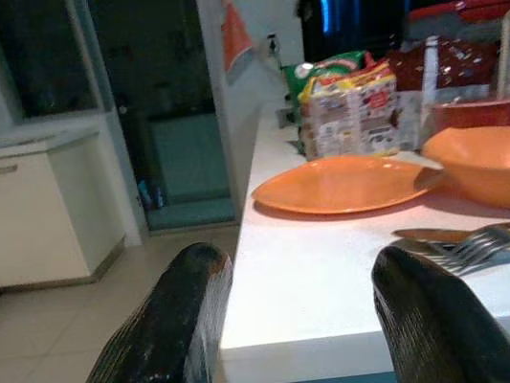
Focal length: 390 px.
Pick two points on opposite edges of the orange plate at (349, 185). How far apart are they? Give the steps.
Actual size ≈ 20.9 cm
Endpoints: (261, 185), (435, 185)
Apparent size = 435 - 261 = 174 px
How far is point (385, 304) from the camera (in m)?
0.097
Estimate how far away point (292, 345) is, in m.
0.243
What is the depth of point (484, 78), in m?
0.565
